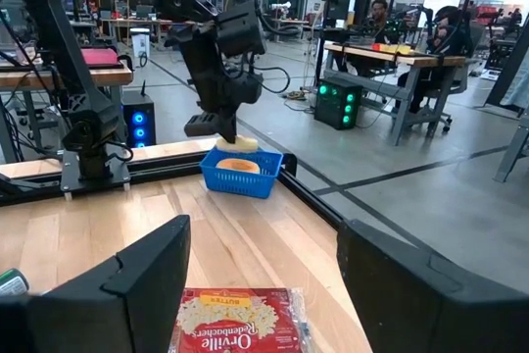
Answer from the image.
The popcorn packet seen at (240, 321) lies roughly 0.302 metres from the fingertips.
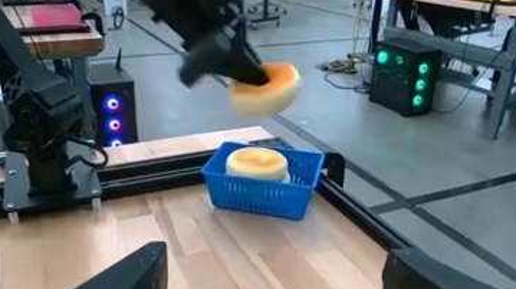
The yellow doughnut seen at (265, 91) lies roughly 0.415 metres from the fingertips.
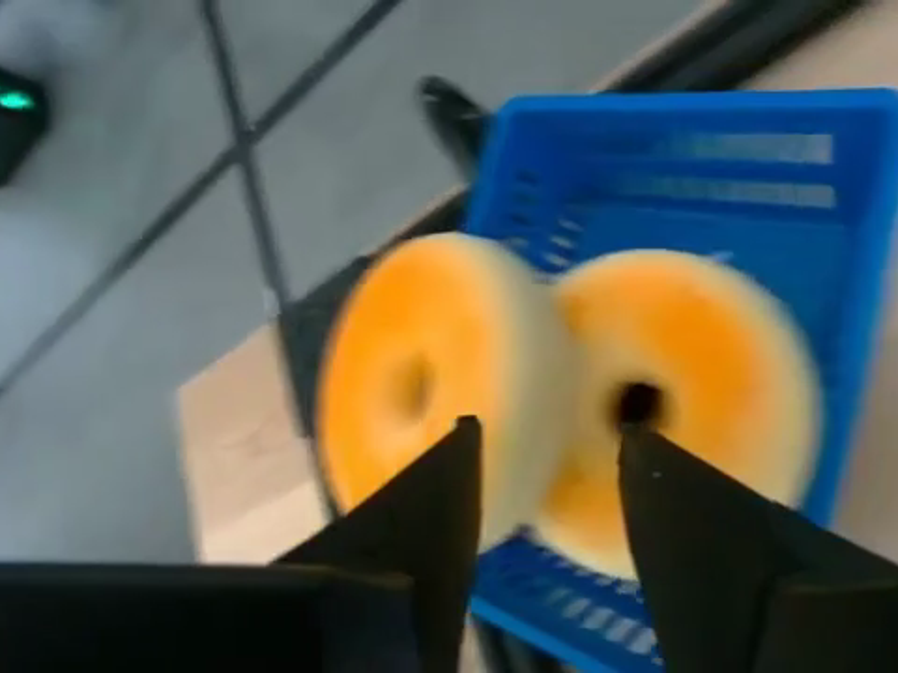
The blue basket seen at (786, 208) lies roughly 0.130 metres from the fingertips.
